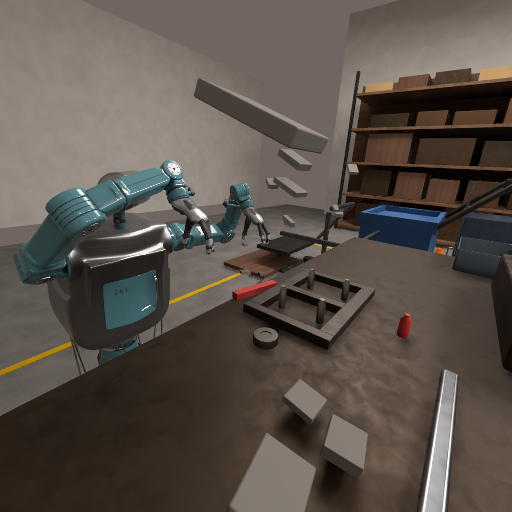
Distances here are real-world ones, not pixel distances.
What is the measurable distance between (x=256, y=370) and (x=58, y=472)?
43.7cm

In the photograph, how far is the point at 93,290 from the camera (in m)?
0.879

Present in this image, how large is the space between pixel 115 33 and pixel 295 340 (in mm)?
7734

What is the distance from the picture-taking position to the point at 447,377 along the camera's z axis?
70.5 cm

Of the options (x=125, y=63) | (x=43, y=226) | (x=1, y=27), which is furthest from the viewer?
(x=125, y=63)

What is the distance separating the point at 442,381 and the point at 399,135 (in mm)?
6081

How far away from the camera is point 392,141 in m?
5.627

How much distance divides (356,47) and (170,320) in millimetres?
8365

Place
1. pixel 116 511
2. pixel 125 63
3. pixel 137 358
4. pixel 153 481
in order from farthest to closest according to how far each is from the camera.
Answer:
1. pixel 125 63
2. pixel 137 358
3. pixel 153 481
4. pixel 116 511

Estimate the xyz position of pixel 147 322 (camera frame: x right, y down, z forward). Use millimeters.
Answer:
(-433, 265, 1088)

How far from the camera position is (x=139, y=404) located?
2.015 ft

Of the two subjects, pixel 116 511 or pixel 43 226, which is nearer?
pixel 116 511

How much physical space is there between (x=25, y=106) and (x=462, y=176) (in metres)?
8.739

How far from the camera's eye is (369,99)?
5.950 m

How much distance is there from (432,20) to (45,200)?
9.259 metres

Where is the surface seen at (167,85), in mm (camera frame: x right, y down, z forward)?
(-2276, -4386, 7012)

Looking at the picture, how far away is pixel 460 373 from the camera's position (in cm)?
76.5

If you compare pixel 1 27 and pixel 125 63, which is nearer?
pixel 1 27

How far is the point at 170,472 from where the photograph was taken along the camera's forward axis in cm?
48.4

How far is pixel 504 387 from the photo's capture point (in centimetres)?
72.3

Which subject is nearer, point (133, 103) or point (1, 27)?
point (1, 27)

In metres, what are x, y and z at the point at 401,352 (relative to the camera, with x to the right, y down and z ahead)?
(0.448, 0.297, 0.840)

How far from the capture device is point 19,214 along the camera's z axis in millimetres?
5281
